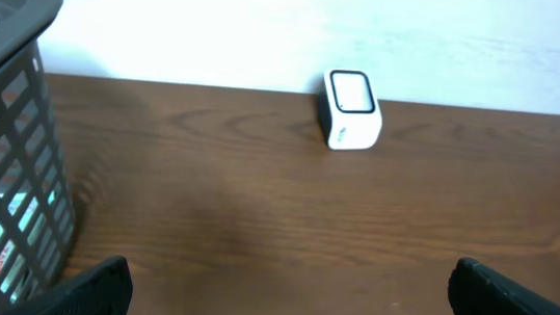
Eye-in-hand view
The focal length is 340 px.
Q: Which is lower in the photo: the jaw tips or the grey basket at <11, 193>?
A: The jaw tips.
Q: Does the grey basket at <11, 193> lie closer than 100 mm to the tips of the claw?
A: Nope.
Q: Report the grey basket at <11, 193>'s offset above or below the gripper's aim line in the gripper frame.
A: Down 47 mm.
